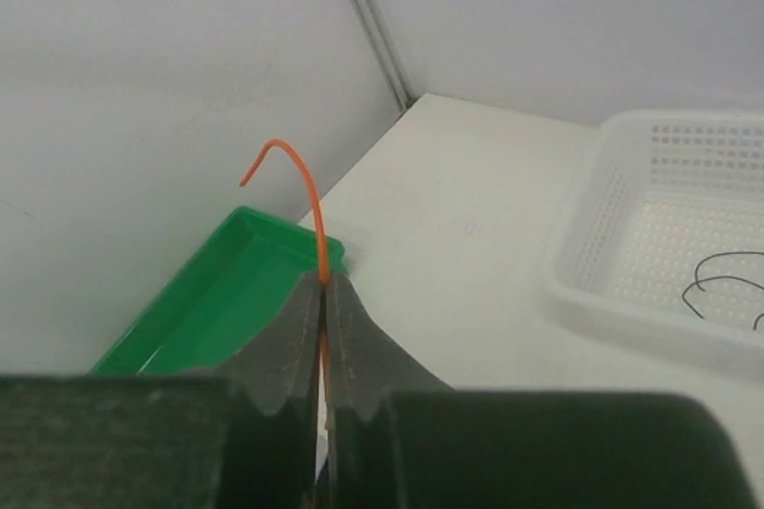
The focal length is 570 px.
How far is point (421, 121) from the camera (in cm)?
97.5
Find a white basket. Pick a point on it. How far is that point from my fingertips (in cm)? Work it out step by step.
Where the fingertips would meet: pixel (321, 287), depth ≈ 14.9 cm
White basket: pixel (677, 187), depth ≈ 65.8 cm
Ahead = object depth − fingertip depth = 65.8 − 14.9 = 50.9 cm
Right of the fingertips ≈ 41.3 cm
Down from the fingertips ≈ -5.6 cm
Straight-line distance = √(ahead² + right² + down²) = √(50.9² + 41.3² + (-5.6)²) = 65.8 cm
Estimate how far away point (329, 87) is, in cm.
95.9
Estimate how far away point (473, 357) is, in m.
0.640
